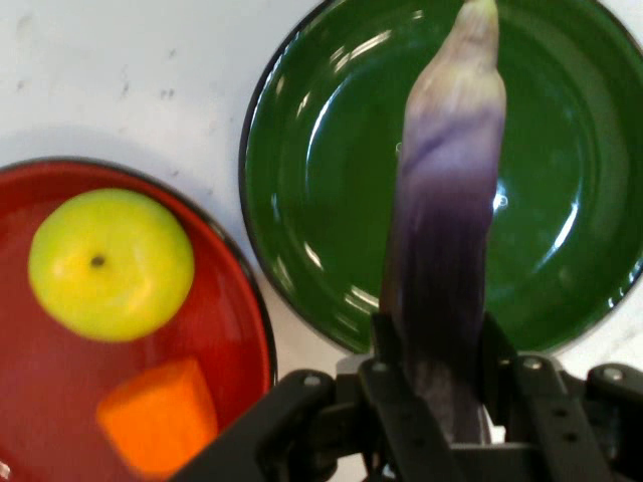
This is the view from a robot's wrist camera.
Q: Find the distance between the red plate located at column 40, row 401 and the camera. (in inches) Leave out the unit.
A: 15.3
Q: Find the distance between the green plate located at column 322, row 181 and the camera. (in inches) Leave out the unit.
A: 13.9
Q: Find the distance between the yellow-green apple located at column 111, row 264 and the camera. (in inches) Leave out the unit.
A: 12.2
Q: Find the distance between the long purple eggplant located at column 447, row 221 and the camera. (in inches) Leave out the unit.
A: 6.4
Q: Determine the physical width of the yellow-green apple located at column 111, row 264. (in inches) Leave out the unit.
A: 3.2
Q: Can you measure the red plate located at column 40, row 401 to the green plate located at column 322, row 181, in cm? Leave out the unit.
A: 22.7
